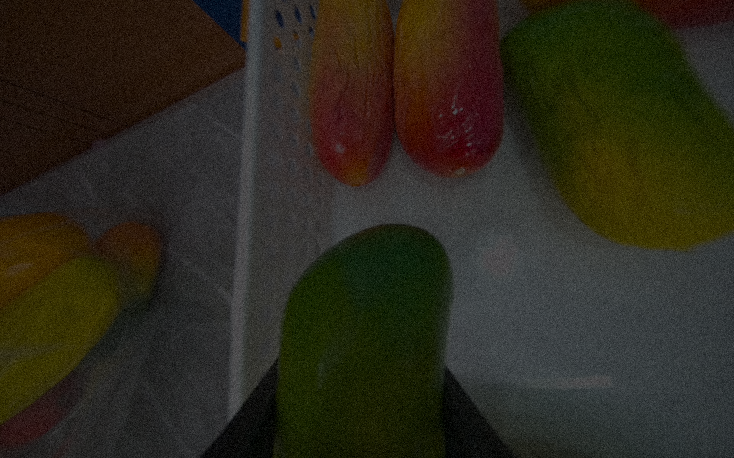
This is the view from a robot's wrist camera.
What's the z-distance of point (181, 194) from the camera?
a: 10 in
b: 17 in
a

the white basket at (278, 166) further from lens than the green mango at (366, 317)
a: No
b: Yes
b

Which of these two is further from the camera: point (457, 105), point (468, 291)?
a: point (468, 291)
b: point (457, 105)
a

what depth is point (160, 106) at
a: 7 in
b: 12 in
b

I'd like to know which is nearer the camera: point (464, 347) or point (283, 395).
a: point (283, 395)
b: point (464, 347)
a

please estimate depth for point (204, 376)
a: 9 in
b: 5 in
a

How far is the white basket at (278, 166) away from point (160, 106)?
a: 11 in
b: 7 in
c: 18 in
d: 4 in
a

